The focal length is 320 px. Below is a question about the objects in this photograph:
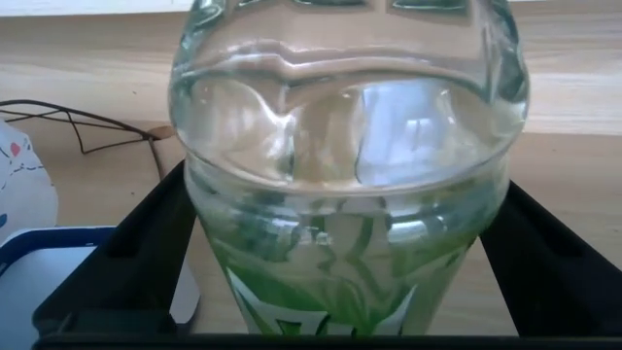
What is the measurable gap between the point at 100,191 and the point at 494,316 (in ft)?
1.26

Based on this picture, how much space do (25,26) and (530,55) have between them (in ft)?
2.15

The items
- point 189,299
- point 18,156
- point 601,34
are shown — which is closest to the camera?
point 189,299

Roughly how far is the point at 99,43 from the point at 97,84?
6.6cm

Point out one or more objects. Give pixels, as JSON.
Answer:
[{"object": "bottle", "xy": [351, 116]}]

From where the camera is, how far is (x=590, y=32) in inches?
13.19

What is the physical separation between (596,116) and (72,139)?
688 millimetres

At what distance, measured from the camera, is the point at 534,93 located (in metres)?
0.38

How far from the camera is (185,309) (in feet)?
0.61

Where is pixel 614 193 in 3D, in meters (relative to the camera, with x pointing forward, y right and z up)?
(0.302, 0.293, -0.020)

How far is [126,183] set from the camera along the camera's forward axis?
14.13 inches

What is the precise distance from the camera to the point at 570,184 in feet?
1.03

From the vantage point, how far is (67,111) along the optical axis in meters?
0.46

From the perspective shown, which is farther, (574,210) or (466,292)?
(574,210)

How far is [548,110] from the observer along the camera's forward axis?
389mm

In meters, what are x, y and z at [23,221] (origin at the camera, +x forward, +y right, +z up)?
(0.256, -0.228, -0.039)

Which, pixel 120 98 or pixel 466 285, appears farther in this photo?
pixel 120 98

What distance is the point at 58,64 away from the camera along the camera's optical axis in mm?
476
